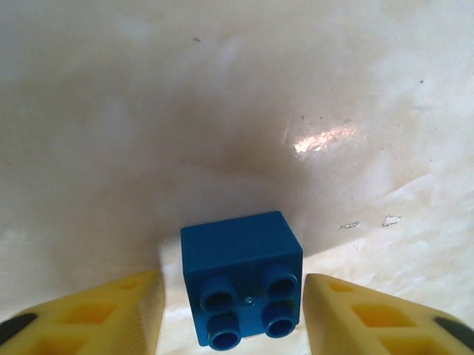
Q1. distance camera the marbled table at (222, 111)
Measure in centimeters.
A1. Approx. 7.4 centimeters.

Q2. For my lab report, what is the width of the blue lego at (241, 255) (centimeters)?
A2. Approx. 3.1 centimeters.

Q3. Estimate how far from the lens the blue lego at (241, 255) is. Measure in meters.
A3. Approx. 0.076 meters.

